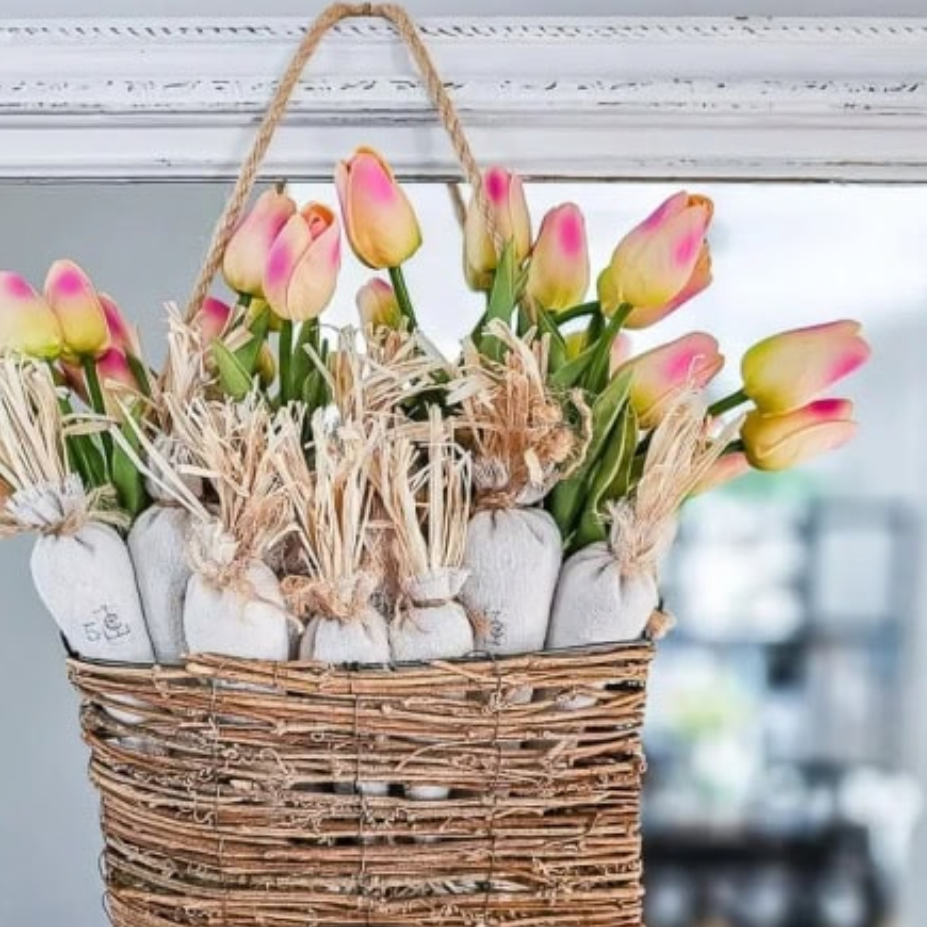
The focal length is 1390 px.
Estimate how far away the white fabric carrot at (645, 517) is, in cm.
65.7
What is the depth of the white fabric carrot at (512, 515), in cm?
64.9
